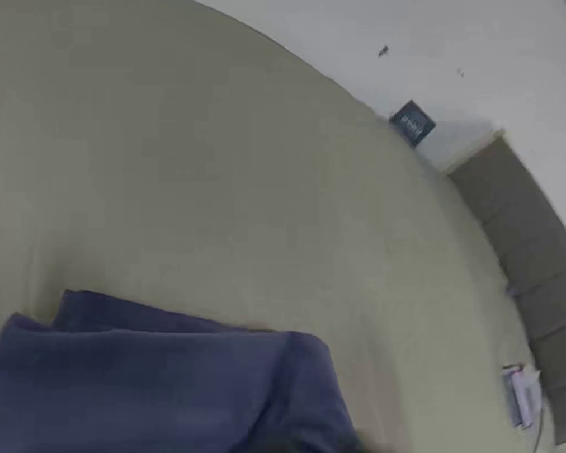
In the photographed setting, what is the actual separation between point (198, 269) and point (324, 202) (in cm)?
24.5

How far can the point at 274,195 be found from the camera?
374mm

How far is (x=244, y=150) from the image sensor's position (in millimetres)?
393

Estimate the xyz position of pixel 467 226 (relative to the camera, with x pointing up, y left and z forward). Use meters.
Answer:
(0.027, -0.692, 1.075)

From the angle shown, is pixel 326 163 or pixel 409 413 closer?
pixel 409 413

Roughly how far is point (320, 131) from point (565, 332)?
2.847 feet

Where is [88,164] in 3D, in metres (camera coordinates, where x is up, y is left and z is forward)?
(0.059, 0.161, 0.235)

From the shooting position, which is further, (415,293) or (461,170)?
(461,170)

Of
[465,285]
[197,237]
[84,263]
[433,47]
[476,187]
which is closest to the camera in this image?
[84,263]

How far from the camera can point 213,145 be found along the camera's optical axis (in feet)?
1.178

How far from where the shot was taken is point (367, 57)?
95.5 centimetres

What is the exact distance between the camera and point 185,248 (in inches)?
9.79

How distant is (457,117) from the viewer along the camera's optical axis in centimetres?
111.3

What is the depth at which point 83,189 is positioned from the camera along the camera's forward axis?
21.9 centimetres

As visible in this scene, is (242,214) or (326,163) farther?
(326,163)

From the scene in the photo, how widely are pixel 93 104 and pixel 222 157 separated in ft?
0.507

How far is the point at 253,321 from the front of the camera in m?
0.246

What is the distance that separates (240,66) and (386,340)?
0.551 meters

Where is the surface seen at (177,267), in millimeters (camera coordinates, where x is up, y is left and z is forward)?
(-28, 80, 233)

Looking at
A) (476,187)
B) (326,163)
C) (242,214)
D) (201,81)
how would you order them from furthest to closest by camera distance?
1. (476,187)
2. (326,163)
3. (201,81)
4. (242,214)

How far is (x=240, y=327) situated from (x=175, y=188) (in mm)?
139

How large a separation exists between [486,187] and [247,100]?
104.2 cm

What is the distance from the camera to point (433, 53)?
0.927 metres
